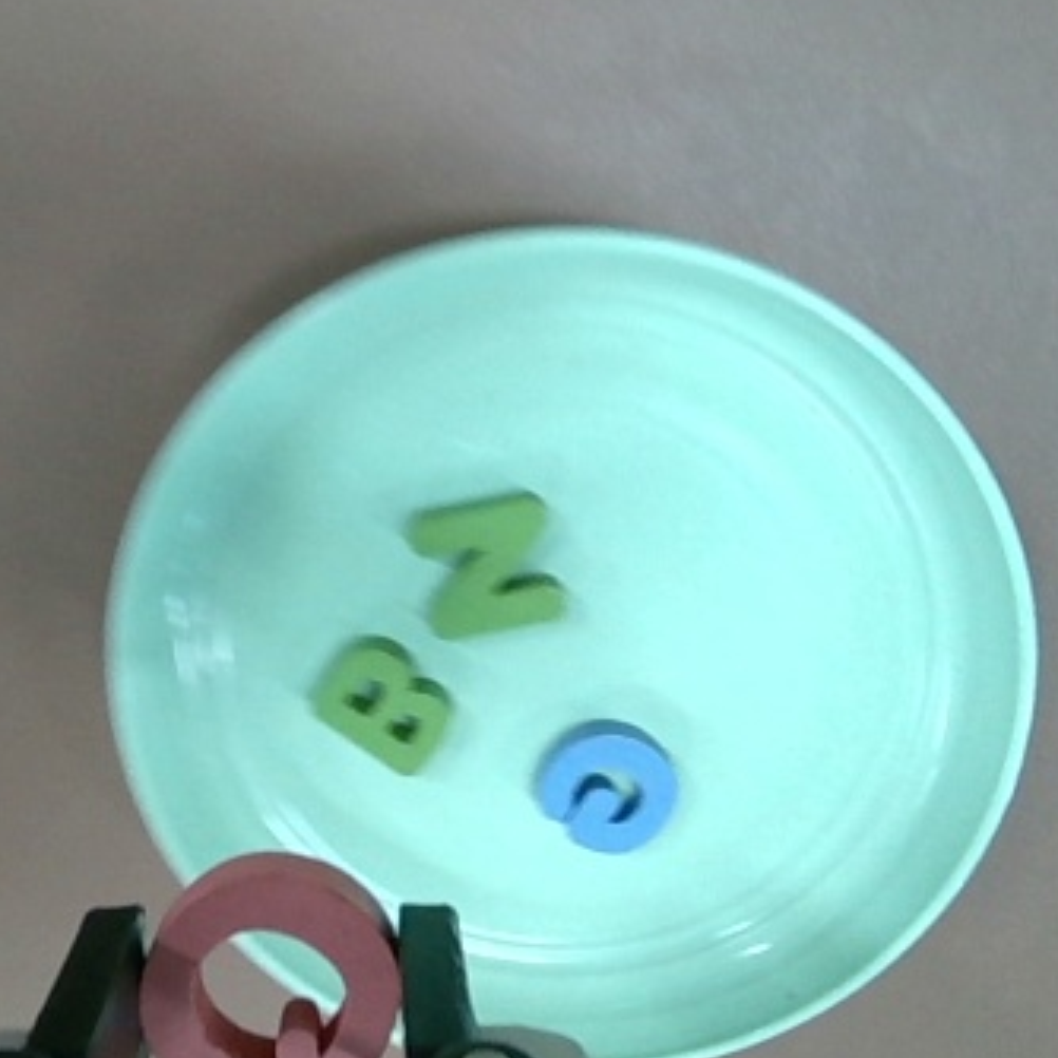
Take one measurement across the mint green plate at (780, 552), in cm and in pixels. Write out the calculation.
Physical size ≈ 19.3 cm
Opposite edges: (175, 434), (995, 819)
Apparent size = sqrt((995 - 175)^2 + (819 - 434)^2) = 906 px
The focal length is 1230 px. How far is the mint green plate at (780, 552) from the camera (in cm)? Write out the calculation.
Distance = focal length * physical size / apparent size = 1230 * 19.3 / 906 = 26.2 cm
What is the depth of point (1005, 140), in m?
0.247
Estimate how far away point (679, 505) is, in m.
0.271
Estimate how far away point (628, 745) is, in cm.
28.3
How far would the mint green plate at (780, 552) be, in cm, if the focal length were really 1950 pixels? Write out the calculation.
Distance = focal length * physical size / apparent size = 1950 * 19.3 / 906 = 41.5 cm
